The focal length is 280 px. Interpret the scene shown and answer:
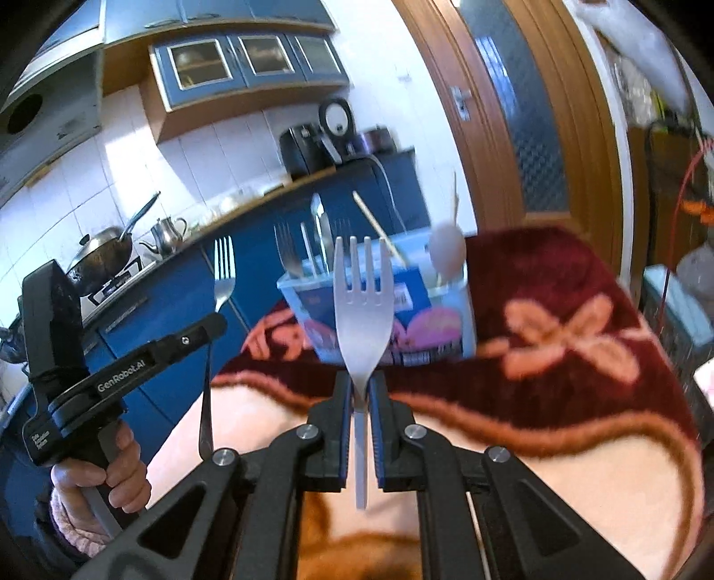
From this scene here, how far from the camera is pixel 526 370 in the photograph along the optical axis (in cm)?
20.3

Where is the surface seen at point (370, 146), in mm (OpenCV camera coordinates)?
(67, -848, 1236)

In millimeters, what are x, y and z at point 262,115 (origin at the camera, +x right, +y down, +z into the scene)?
(-531, -1078, 1172)

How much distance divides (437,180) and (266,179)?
37.15 inches

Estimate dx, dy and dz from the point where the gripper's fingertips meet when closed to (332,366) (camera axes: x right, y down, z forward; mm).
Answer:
(-30, 29, 181)

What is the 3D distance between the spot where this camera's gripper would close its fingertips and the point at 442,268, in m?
0.11

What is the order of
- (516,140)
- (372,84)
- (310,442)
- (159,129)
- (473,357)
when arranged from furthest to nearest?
(372,84) > (516,140) > (159,129) > (473,357) > (310,442)

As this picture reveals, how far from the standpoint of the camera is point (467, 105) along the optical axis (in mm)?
977

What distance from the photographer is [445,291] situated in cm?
22.0

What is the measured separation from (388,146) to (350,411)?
1.52 meters

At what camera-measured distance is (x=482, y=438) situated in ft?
0.56

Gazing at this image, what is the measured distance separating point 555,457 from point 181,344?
0.27 metres

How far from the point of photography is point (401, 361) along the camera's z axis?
0.27 metres

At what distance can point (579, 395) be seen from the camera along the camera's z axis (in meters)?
0.16

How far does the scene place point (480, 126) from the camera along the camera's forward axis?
1.02 m

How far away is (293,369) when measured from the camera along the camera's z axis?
13.04 inches

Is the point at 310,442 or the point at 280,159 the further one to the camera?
the point at 280,159

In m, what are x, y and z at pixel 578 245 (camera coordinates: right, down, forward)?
(0.341, -0.099, 0.312)

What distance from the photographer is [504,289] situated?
1.021ft

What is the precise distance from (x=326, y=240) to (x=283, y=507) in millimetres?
279

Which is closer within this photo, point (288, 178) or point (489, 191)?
point (288, 178)

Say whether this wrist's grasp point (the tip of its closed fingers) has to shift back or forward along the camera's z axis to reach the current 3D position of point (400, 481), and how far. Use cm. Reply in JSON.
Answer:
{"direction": "back", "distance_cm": 6.3}

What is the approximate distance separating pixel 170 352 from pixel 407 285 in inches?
6.88

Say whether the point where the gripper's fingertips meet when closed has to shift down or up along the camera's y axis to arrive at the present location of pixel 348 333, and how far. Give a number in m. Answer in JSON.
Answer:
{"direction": "up", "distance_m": 0.026}

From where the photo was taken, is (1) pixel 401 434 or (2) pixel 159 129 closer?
(1) pixel 401 434

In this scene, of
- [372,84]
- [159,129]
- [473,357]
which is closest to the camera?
[473,357]

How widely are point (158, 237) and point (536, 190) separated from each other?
1730 mm
